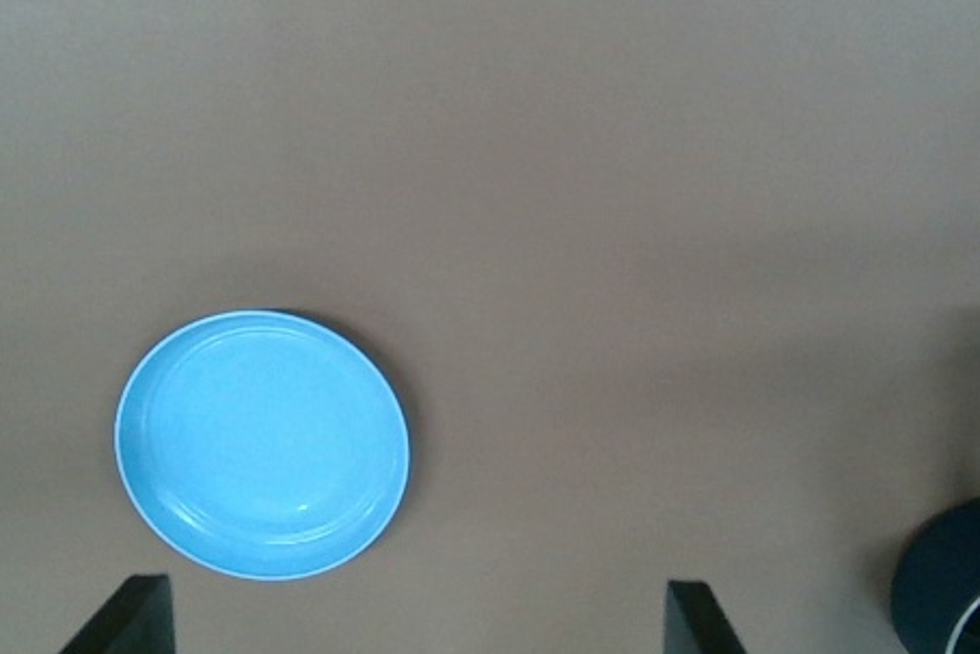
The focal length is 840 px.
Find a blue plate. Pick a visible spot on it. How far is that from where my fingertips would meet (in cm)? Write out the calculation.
Where the fingertips would meet: pixel (427, 601), depth ~ 16.4 cm
Blue plate: pixel (264, 443), depth ~ 58.3 cm
Forward = object depth - fingertip depth = 58.3 - 16.4 = 41.9 cm
Right of the fingertips ~ -14.1 cm
Down from the fingertips ~ 4.3 cm
Straight-line distance = sqrt(forward**2 + right**2 + down**2) = sqrt(41.9**2 + (-14.1)**2 + 4.3**2) = 44.4 cm
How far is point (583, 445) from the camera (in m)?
0.593
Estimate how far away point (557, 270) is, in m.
0.560
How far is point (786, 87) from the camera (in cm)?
53.3
